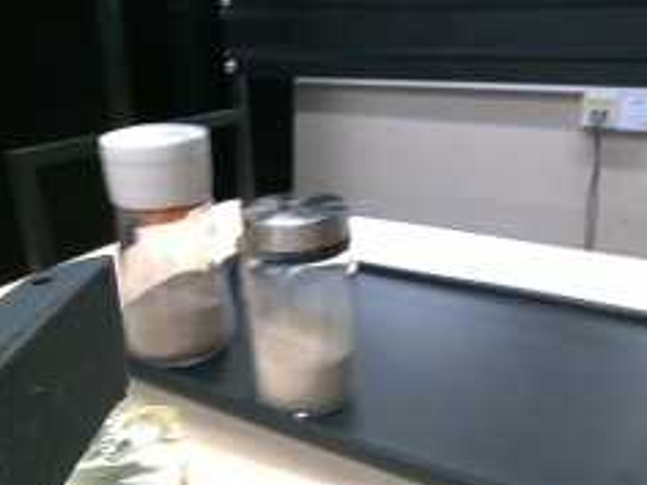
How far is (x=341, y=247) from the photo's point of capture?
0.340 metres

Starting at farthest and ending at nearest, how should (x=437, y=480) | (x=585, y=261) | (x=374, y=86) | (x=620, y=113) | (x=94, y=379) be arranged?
(x=374, y=86) → (x=620, y=113) → (x=585, y=261) → (x=437, y=480) → (x=94, y=379)

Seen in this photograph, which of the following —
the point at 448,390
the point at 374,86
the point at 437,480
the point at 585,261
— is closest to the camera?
the point at 437,480

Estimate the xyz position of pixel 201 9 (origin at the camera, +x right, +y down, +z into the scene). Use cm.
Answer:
(-36.2, -69.6, 180.3)

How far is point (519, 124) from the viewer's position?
175.3 centimetres

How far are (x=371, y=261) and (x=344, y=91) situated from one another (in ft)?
5.058

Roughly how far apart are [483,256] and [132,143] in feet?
1.223

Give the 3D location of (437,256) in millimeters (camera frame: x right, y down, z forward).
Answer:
(117, 14, 609)

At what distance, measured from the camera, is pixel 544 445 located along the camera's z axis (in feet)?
1.063

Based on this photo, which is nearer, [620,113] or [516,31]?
[516,31]

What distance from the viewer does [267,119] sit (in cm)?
172.6

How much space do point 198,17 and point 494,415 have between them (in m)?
1.714

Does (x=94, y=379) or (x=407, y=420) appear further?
(x=407, y=420)

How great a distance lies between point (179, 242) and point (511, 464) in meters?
0.242

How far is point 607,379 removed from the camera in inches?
14.88

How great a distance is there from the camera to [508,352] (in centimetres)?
41.9

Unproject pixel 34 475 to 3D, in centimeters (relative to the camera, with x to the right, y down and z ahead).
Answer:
(-3.3, 2.7, 7.0)

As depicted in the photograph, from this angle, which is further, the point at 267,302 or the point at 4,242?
the point at 4,242

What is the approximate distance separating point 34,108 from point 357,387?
1.211 m

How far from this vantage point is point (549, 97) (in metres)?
1.684

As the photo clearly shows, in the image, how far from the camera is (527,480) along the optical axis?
0.299 metres

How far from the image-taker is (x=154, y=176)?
373 mm

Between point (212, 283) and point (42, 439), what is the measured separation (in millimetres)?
343
